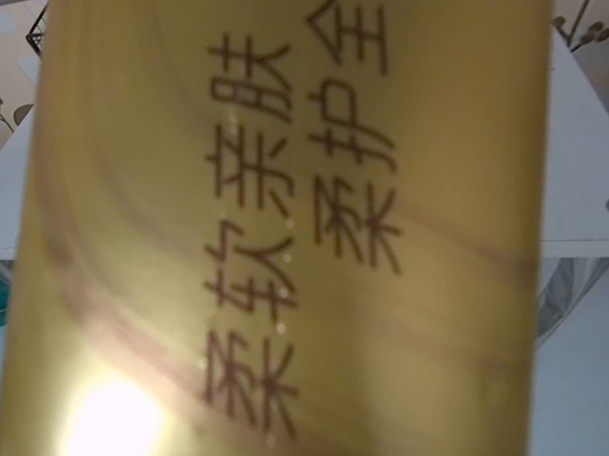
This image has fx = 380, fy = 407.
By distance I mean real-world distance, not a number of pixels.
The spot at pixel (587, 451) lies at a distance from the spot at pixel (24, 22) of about 34.3 inches.
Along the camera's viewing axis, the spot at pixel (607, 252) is 9.0 inches out.
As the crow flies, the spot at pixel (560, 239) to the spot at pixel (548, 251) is 0.3 inches.
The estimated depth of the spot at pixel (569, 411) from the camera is 19.6 inches.
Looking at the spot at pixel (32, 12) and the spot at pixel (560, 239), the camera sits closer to the spot at pixel (560, 239).
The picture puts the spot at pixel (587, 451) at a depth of 18.8 inches.
